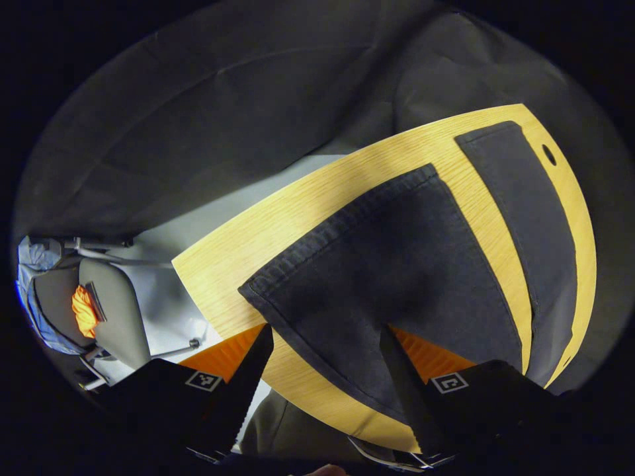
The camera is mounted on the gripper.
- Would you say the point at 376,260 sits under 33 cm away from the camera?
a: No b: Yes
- b
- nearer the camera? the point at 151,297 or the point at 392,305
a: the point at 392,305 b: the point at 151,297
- a
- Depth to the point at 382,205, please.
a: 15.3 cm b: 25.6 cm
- a
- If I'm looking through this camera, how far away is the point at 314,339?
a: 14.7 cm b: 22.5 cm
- a
